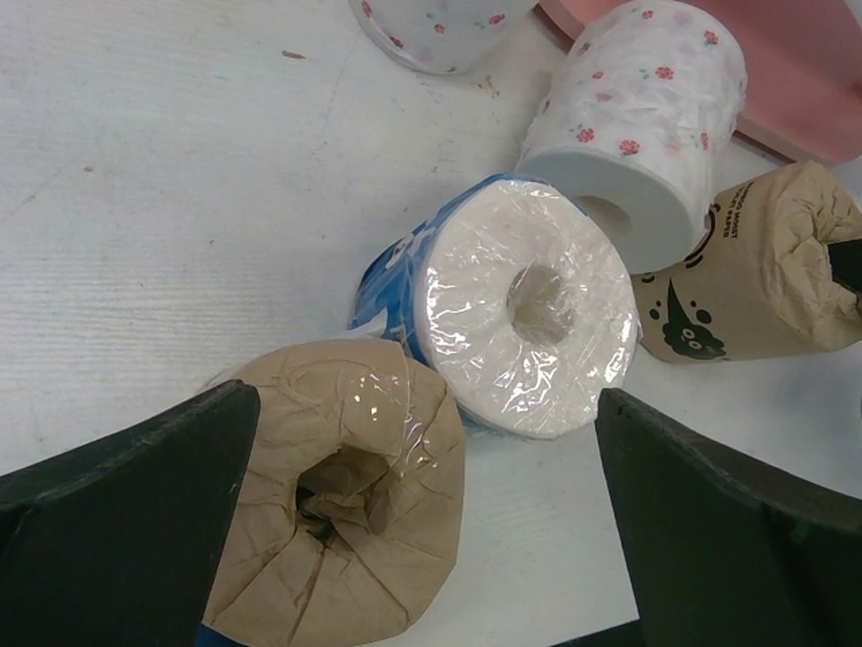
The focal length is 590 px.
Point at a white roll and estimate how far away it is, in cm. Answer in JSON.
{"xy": [635, 121], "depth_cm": 28.7}
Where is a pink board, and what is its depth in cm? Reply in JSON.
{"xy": [806, 117], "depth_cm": 47.7}
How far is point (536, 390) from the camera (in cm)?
23.8
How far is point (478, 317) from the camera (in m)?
0.231
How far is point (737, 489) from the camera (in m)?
0.081
